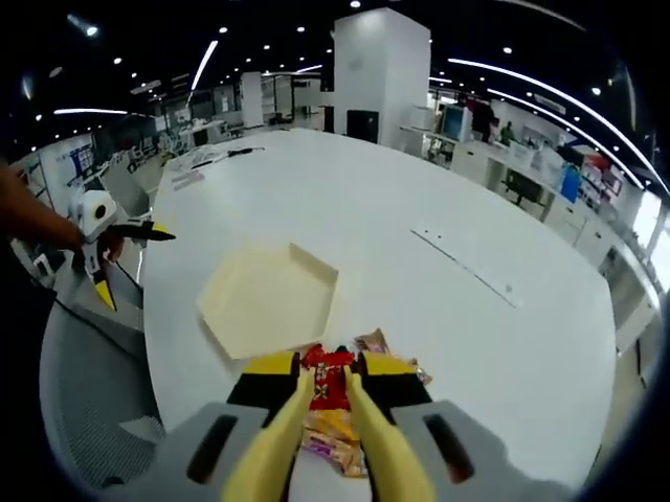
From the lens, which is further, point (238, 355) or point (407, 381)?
point (238, 355)

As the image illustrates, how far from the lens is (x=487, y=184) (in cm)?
189.0

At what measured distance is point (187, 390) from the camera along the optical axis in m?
0.204

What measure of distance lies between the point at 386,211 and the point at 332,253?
0.707 feet

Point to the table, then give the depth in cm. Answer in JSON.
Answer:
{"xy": [419, 208], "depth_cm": 56.1}

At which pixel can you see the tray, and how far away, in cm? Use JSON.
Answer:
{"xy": [266, 299], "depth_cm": 32.3}

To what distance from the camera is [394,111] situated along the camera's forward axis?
234.6 centimetres

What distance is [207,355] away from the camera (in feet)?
0.820

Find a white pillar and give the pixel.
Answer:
[377,63]

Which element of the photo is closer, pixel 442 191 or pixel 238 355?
pixel 238 355

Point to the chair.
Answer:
(84,397)

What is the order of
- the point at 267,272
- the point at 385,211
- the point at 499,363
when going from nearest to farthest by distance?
the point at 499,363 → the point at 267,272 → the point at 385,211

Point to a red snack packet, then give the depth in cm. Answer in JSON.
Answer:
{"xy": [331, 387], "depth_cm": 10.5}

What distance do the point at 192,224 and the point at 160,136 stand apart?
6604mm

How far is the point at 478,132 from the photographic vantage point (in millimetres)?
2331

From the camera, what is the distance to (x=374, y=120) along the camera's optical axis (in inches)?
94.09

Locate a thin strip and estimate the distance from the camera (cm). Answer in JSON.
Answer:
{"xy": [466, 267], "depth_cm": 38.6}

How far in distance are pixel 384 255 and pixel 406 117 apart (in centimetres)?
303.3

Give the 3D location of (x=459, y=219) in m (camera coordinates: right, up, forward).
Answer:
(0.356, 0.104, 0.531)

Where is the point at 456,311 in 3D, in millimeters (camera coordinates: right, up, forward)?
(206, -89, 309)

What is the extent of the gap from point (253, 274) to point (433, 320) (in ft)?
0.991

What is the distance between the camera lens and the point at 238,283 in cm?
34.2

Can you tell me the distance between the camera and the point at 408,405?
2.36 inches
